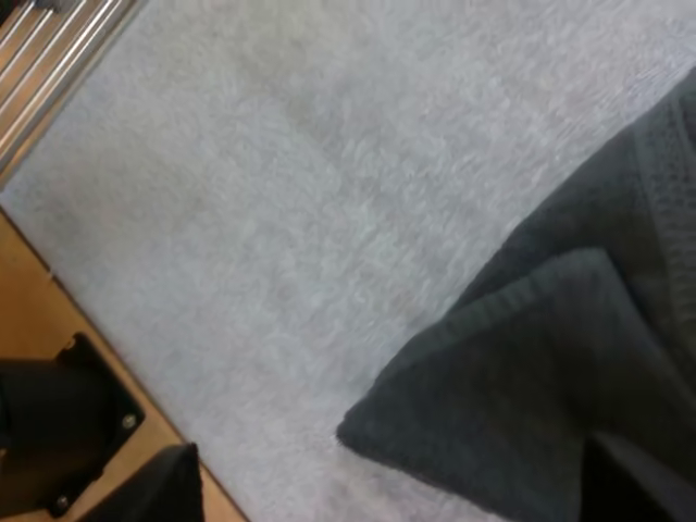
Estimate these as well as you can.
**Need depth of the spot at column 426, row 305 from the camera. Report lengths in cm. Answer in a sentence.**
Judging by eye, the spot at column 426, row 305 is 36.1 centimetres from the camera.

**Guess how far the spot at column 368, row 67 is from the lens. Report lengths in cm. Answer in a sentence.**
The range from the camera to the spot at column 368, row 67 is 38.6 centimetres.

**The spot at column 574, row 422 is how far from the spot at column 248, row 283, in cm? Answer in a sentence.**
The actual distance between the spot at column 248, row 283 and the spot at column 574, row 422 is close to 20.1 centimetres.

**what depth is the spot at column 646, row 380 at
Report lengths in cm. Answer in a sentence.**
Seen from the camera, the spot at column 646, row 380 lies at a depth of 30.3 centimetres.

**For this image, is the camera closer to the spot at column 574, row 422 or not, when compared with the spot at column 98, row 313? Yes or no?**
yes

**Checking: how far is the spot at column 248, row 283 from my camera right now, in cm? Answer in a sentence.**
In this image, the depth of the spot at column 248, row 283 is roughly 40.3 centimetres.

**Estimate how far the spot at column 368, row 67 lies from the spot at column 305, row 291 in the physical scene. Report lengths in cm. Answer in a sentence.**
The segment joining the spot at column 305, row 291 and the spot at column 368, row 67 has a length of 13.6 centimetres.

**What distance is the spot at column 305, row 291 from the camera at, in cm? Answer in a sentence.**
The depth of the spot at column 305, row 291 is 38.9 centimetres.

